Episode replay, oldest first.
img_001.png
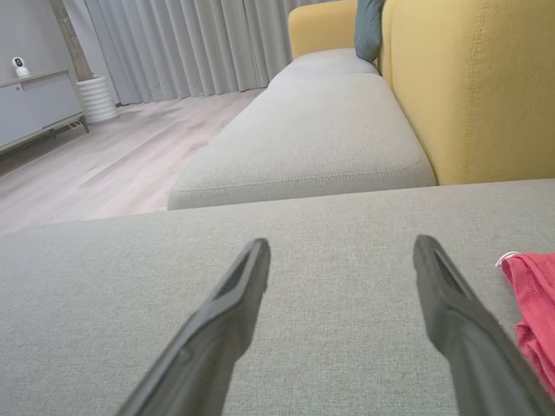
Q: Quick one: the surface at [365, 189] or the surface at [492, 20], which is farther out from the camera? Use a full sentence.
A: From the camera's viewpoint, the farther of the surface at [492, 20] and the surface at [365, 189] is the surface at [365, 189].
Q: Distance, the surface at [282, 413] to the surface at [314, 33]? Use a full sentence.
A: The actual distance between the surface at [282, 413] and the surface at [314, 33] is close to 289 centimetres.
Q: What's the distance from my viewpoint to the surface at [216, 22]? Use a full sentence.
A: The range from the camera to the surface at [216, 22] is 366 centimetres.
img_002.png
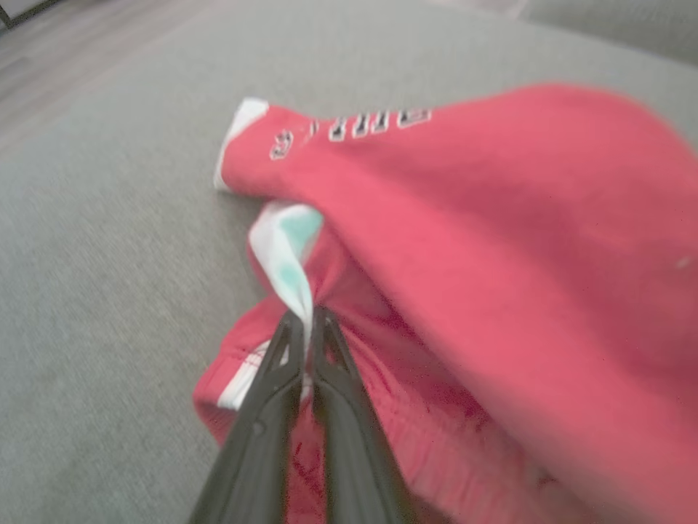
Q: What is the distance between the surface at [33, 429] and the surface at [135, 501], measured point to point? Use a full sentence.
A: Taking depth into account, the surface at [33, 429] and the surface at [135, 501] are 8 centimetres apart.
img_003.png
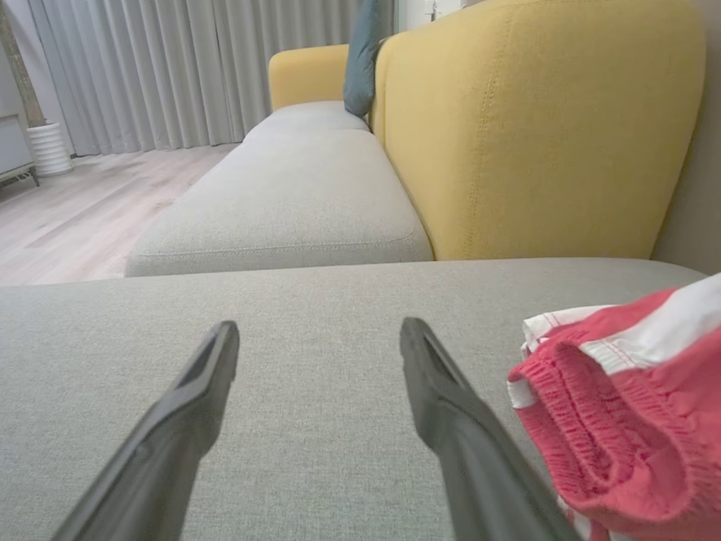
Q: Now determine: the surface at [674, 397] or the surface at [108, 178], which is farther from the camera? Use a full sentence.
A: Between the surface at [674, 397] and the surface at [108, 178], the more distant from the lens is the surface at [108, 178].
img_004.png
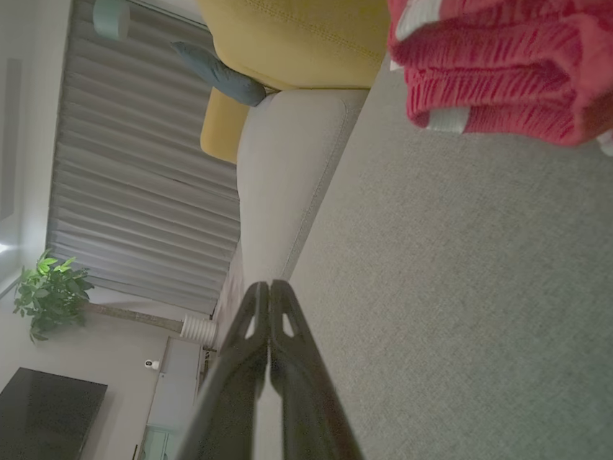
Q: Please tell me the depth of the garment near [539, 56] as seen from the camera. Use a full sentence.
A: The depth of the garment near [539, 56] is 14 centimetres.
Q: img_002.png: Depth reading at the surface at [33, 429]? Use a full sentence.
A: The z-distance from the camera to the surface at [33, 429] is 15 centimetres.
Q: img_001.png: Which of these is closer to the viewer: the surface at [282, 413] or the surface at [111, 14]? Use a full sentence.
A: Out of the surface at [282, 413] and the surface at [111, 14], closest to the camera is the surface at [282, 413].
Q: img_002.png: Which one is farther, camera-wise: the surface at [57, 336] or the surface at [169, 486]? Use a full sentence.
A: Between the surface at [57, 336] and the surface at [169, 486], the object deeper in the scene is the surface at [57, 336].
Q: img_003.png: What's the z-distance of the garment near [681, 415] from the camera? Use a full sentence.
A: The z-distance from the camera to the garment near [681, 415] is 20 centimetres.
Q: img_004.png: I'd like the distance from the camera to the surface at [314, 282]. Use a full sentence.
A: The surface at [314, 282] lies at roughly 38 centimetres from the camera.
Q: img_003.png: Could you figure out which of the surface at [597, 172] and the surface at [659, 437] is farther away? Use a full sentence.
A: Of the surface at [597, 172] and the surface at [659, 437], the camera is farther from the surface at [597, 172].
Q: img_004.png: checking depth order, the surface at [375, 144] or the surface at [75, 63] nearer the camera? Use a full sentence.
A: When the surface at [375, 144] and the surface at [75, 63] are compared by distance to the camera, the closer is the surface at [375, 144].
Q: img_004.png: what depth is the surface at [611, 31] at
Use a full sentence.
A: Looking through the camera, the surface at [611, 31] is about 11 centimetres away.
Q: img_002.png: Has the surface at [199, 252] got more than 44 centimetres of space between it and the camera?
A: No.
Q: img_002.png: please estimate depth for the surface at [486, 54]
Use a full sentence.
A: From where the picture was taken, the surface at [486, 54] is about 27 centimetres away.
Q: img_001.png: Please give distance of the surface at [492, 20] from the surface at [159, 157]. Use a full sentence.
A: The surface at [492, 20] and the surface at [159, 157] sit about 199 centimetres from each other.
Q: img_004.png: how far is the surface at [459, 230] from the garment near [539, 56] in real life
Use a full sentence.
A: The real-world distance between the garment near [539, 56] and the surface at [459, 230] is approximately 9 centimetres.
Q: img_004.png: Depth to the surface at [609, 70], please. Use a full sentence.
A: The surface at [609, 70] has a depth from the camera of 11 centimetres.
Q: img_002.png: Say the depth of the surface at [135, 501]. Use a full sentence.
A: The z-distance from the camera to the surface at [135, 501] is 13 centimetres.
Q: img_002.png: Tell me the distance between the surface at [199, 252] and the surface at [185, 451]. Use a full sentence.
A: The surface at [185, 451] lies at a distance from the surface at [199, 252] of about 10 centimetres.
